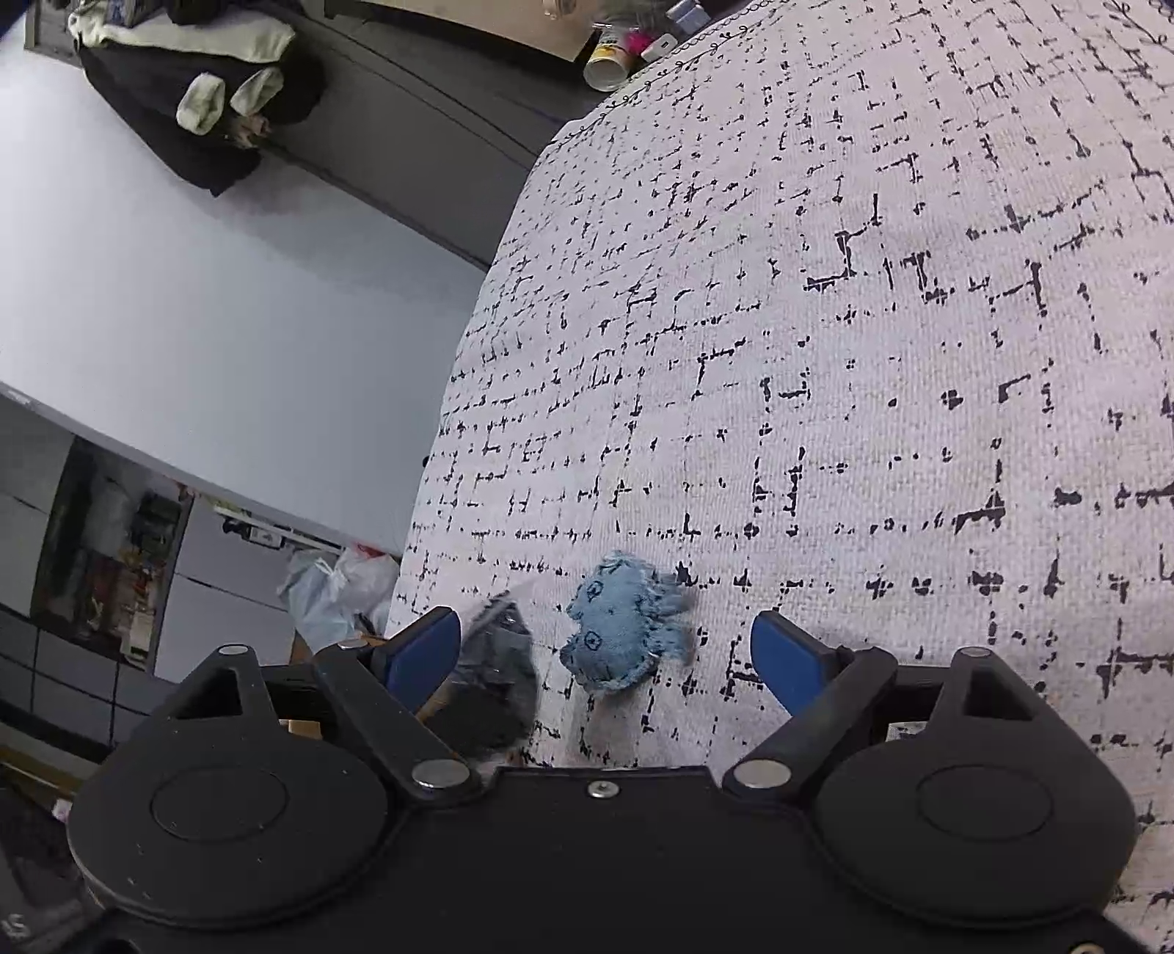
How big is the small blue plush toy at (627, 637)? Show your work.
Actual size ~ 6.2 cm
Opposite edges: (599, 697), (660, 571)
Apparent size = sqrt((660 - 599)**2 + (697 - 571)**2) = 140 px
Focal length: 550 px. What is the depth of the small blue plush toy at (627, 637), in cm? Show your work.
Distance = focal length * actual size / apparent size = 550 * 6.2 / 140 = 24.4 cm
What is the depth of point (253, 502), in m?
1.160
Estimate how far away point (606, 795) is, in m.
0.054
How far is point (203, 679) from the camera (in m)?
0.070
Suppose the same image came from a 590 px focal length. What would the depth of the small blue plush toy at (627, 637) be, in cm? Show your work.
Distance = focal length * actual size / apparent size = 590 * 6.2 / 140 = 26.1 cm
